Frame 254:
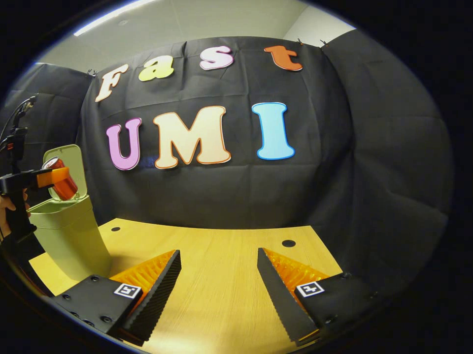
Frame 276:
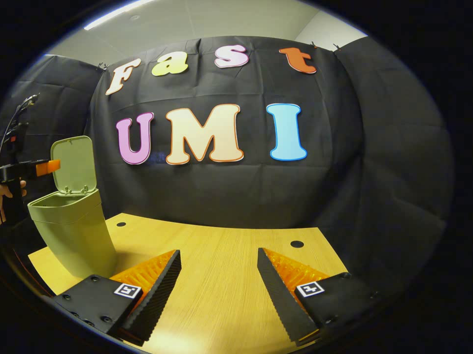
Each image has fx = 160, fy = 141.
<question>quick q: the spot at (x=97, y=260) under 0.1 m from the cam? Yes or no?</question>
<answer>No</answer>
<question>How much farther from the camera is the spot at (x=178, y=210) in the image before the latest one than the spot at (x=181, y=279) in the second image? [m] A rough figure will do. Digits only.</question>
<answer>0.39</answer>
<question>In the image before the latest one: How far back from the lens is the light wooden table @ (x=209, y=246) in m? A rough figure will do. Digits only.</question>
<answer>0.56</answer>
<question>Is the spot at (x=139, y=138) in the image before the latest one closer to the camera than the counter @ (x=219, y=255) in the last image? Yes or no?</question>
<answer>No</answer>
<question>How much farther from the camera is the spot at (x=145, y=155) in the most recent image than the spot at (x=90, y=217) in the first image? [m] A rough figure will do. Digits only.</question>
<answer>0.41</answer>
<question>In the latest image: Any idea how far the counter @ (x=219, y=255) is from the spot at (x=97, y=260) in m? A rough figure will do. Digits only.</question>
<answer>0.39</answer>
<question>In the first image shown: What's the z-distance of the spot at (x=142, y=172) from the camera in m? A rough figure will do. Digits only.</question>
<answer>0.71</answer>
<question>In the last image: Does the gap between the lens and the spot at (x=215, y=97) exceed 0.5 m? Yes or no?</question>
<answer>Yes</answer>
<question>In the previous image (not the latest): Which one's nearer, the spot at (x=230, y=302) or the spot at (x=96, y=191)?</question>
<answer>spot at (x=230, y=302)</answer>
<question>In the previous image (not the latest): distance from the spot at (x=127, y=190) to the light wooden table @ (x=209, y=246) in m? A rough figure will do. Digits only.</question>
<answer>0.57</answer>
